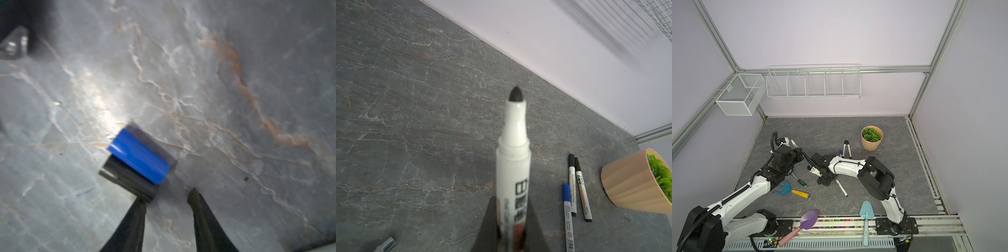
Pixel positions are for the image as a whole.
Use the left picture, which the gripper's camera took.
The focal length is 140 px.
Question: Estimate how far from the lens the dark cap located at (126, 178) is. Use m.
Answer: 0.08 m

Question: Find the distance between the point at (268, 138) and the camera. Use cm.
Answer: 9 cm

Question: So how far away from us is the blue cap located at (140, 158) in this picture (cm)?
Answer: 8 cm

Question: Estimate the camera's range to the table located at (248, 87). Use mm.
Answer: 78 mm

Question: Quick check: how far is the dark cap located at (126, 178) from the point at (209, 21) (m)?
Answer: 0.09 m

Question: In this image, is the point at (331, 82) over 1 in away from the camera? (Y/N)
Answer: Y

